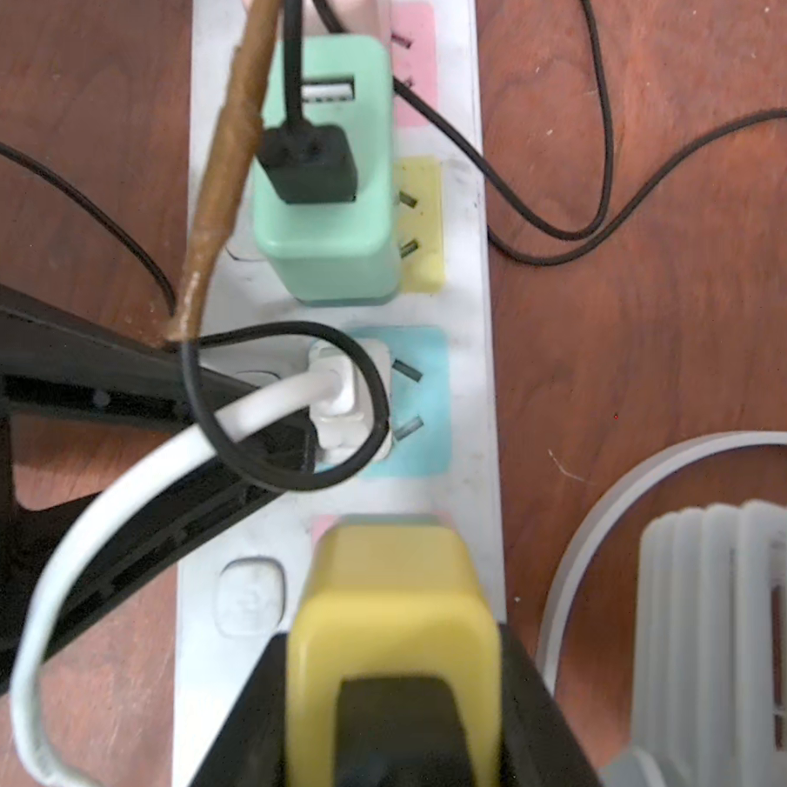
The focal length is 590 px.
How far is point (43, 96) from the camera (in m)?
0.187
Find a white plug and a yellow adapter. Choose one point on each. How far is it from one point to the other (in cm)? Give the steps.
White plug: pixel (339, 415), depth ~ 12.3 cm
Yellow adapter: pixel (391, 647), depth ~ 7.1 cm
Difference in the image plane ~ 2.3 cm
Depth difference = 12.3 - 7.1 = 5.2 cm
Total distance = sqrt(difference in the image plane**2 + depth difference**2) = sqrt(2.3**2 + 5.2**2) = 5.7 cm
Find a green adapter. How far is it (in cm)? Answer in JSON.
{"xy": [328, 244], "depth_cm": 10.0}
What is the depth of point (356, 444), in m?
0.130
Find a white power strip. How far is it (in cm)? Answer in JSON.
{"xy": [437, 476], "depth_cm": 13.9}
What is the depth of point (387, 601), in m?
0.072
